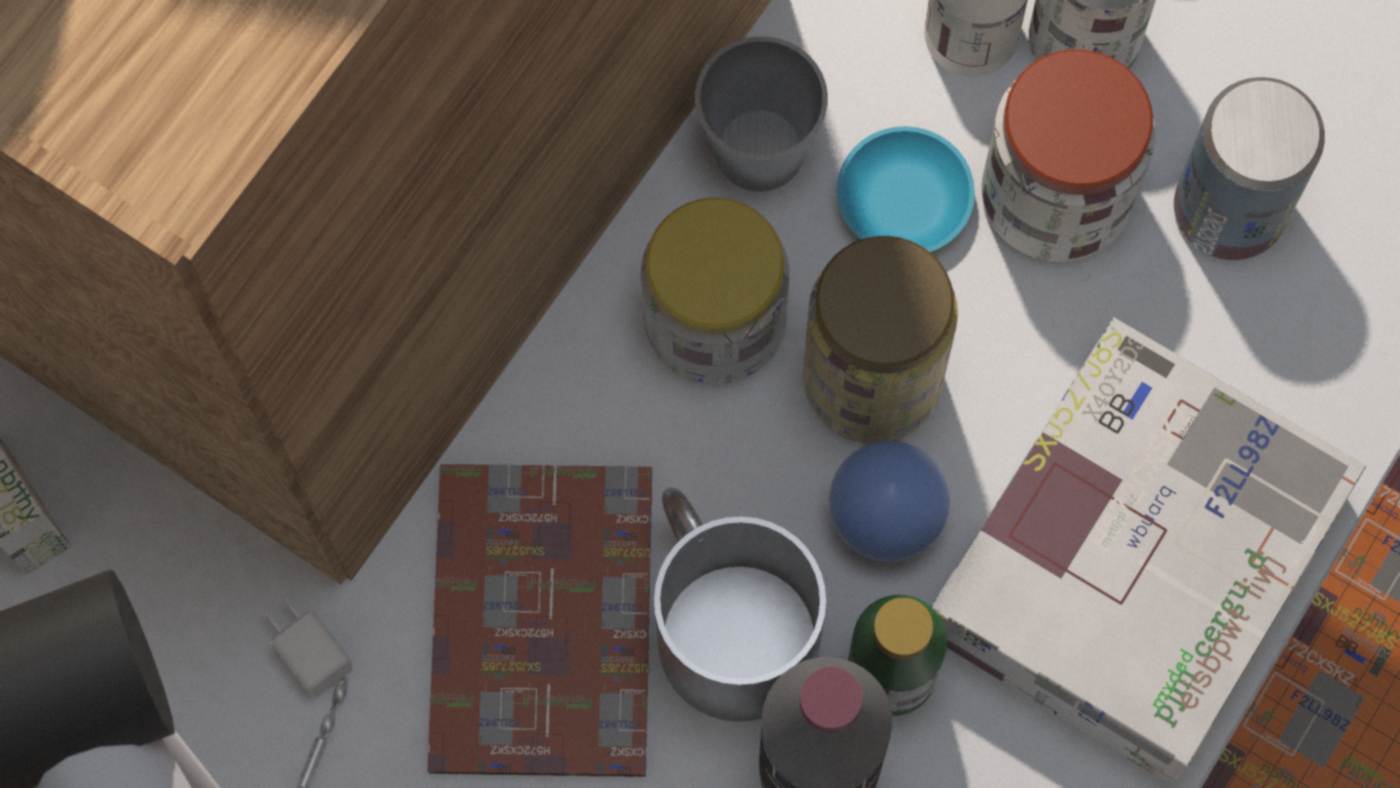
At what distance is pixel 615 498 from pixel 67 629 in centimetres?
78.7

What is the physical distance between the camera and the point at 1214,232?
1.726 m

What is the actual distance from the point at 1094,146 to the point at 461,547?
0.413m

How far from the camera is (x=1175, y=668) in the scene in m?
1.633

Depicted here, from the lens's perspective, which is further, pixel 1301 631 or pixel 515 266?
pixel 1301 631

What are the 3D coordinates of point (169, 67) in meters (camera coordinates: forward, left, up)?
(1.216, 0.210, 0.129)

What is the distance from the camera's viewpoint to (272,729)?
1689 mm

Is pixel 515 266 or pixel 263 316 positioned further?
pixel 515 266

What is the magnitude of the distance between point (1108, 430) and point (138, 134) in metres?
0.653

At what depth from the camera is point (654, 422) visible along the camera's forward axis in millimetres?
1738

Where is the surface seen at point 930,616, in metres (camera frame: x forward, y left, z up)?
(1.586, -0.119, -0.115)

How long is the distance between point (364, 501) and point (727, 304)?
0.726 feet

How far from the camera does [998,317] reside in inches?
69.09

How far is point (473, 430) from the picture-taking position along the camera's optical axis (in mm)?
1738

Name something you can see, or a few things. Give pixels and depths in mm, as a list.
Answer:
- bottle [900,649]: 1581 mm
- jar [878,339]: 1602 mm

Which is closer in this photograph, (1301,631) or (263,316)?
(263,316)

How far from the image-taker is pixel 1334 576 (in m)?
2.563

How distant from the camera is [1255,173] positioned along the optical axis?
164.9 cm
